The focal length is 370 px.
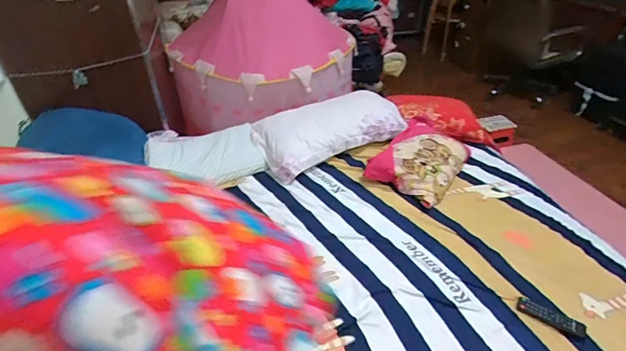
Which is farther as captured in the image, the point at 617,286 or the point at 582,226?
the point at 582,226

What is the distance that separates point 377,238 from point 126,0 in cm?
126.0

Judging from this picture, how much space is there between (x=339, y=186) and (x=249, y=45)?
2.783 feet

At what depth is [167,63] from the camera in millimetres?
1717

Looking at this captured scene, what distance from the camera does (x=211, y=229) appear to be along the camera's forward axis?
486 mm

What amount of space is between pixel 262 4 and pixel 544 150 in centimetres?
167.5

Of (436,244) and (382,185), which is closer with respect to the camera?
(436,244)

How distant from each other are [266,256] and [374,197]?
3.078 feet

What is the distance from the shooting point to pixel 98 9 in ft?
4.277

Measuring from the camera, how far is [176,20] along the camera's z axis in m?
2.128

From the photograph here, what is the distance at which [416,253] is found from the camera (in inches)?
47.36

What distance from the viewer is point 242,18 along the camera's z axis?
1.686 m

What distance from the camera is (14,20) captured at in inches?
50.28

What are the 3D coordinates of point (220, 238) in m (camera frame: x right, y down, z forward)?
(-0.122, 0.084, 0.484)

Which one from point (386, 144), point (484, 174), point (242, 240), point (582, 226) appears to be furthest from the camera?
point (386, 144)

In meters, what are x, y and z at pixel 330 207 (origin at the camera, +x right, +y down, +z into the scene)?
(0.068, 0.122, 1.380)

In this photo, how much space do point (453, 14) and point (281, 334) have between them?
2696 mm

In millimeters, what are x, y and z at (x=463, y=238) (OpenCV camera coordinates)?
(510, 214, 1237)

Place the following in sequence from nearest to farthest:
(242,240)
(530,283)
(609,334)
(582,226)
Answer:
1. (242,240)
2. (609,334)
3. (530,283)
4. (582,226)

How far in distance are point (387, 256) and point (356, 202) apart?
266 millimetres

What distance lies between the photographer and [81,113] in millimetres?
1420

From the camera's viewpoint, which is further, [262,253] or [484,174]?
[484,174]

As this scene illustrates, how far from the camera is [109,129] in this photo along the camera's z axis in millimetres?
1430
